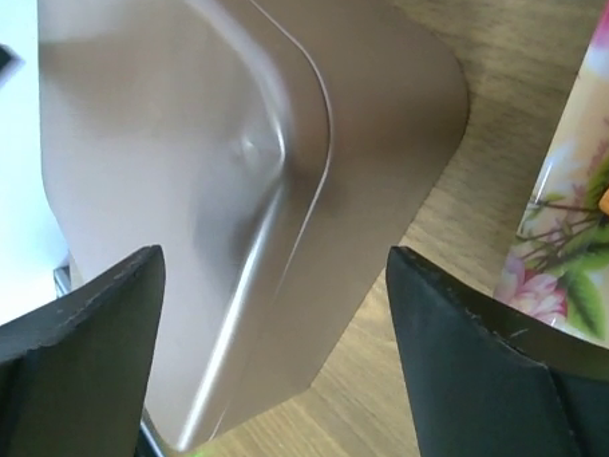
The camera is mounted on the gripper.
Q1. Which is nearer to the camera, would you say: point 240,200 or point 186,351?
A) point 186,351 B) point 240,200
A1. B

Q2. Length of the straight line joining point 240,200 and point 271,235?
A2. 1.2 centimetres

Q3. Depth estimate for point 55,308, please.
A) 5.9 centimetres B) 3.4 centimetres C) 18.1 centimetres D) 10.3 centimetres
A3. D

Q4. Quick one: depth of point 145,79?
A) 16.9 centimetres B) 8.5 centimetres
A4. A

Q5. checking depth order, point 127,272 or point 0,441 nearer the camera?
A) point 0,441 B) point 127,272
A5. A

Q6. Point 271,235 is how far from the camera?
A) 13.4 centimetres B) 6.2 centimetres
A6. A

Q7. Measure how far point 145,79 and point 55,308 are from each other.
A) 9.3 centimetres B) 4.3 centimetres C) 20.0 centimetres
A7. A

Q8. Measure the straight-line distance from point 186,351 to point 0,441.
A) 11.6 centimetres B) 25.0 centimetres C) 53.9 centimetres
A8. A

